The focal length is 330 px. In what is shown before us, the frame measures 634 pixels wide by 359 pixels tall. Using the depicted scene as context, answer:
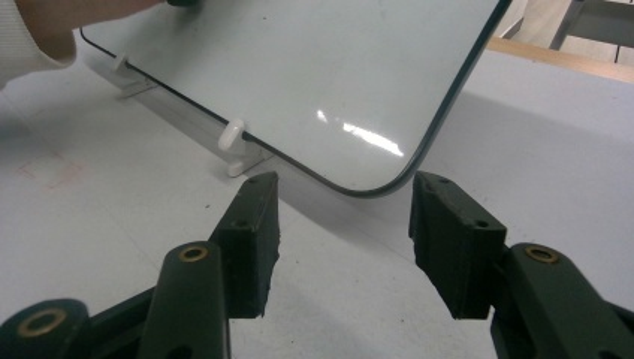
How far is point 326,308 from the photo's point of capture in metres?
0.16

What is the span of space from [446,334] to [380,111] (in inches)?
4.46

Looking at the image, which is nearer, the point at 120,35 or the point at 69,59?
the point at 69,59

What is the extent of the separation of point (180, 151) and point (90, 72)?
0.20m

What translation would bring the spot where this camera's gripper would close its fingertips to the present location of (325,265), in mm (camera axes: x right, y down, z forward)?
(-4, 40, 64)

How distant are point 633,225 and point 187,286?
247mm

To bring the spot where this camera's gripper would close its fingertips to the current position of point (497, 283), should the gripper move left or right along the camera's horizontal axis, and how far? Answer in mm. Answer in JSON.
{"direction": "right", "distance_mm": 31}

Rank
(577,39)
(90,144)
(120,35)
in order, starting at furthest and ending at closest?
(577,39) > (120,35) > (90,144)

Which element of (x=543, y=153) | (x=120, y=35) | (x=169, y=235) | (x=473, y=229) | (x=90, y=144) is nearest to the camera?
(x=473, y=229)

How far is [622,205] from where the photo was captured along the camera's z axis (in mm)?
201

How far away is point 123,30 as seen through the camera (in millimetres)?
309

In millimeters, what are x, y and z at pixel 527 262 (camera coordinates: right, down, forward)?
(42, 17, 65)

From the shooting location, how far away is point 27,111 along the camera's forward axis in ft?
0.97

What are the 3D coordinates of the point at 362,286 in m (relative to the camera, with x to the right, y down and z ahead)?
(0.024, 0.055, 0.167)

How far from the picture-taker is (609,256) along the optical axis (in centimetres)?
17.6

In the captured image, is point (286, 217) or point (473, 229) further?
point (286, 217)

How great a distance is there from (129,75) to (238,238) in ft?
0.98

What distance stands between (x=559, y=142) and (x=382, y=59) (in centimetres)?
16.8

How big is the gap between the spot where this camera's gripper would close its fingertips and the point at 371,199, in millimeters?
101

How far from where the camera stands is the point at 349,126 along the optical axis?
18.0 cm

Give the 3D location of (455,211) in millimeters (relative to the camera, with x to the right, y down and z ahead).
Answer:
(33, 8, 77)

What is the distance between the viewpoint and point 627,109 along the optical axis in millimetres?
272

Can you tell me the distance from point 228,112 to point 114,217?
9.8 centimetres

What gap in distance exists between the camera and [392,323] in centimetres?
15.3

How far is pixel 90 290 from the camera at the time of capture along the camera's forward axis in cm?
16.8

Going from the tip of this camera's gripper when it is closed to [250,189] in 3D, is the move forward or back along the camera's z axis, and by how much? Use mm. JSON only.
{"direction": "back", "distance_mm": 19}

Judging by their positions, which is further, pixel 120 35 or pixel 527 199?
pixel 120 35
